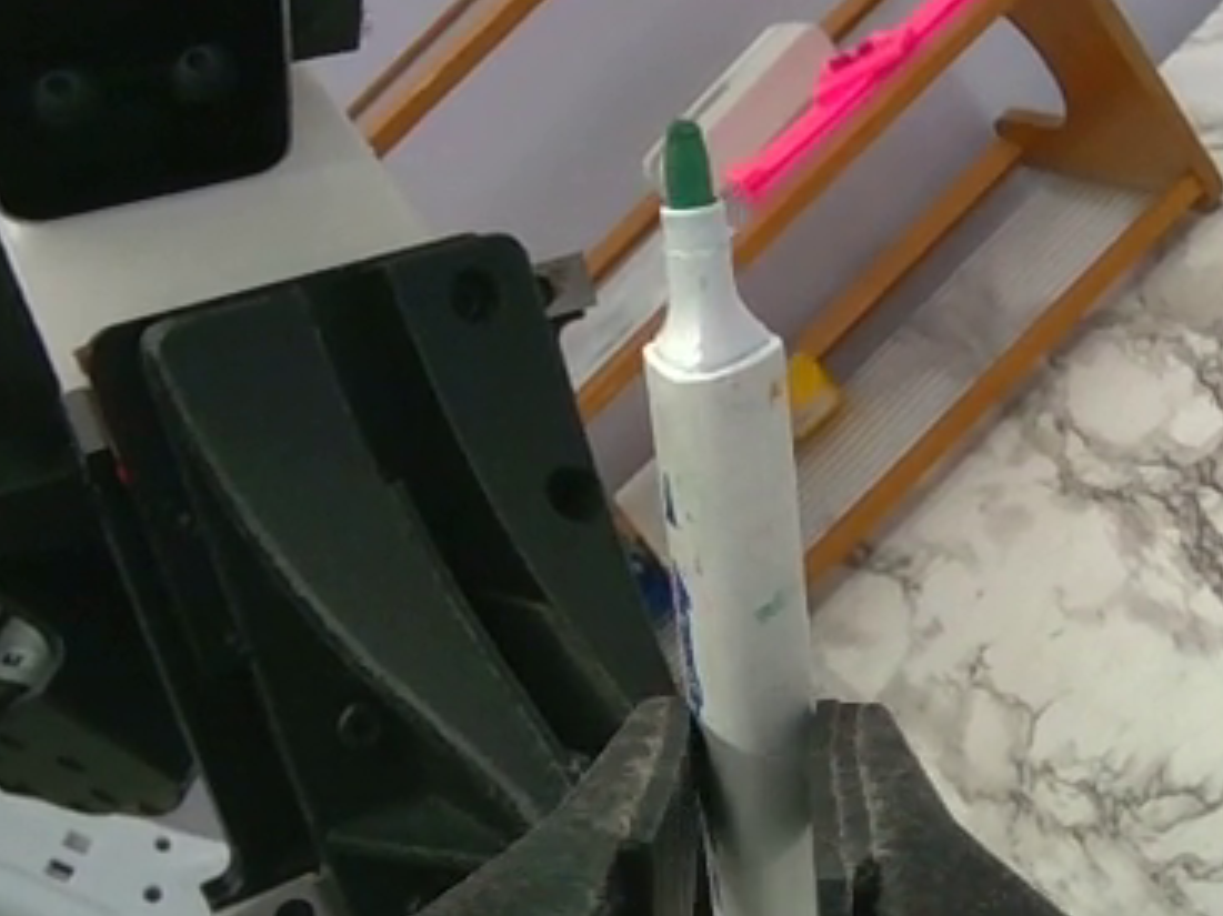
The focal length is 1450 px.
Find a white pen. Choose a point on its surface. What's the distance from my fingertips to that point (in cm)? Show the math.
Where the fingertips would meet: at (763, 731), depth ~ 14.9 cm
White pen: at (718, 368), depth ~ 12.5 cm
Forward = object depth - fingertip depth = 12.5 - 14.9 = -2.4 cm
Right of the fingertips ~ -0.3 cm
Down from the fingertips ~ -3.4 cm
Straight-line distance = sqrt(forward**2 + right**2 + down**2) = sqrt((-2.4)**2 + (-0.3)**2 + (-3.4)**2) = 4.2 cm
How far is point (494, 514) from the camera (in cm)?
19.2
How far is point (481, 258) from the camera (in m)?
0.205
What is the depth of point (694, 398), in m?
0.126
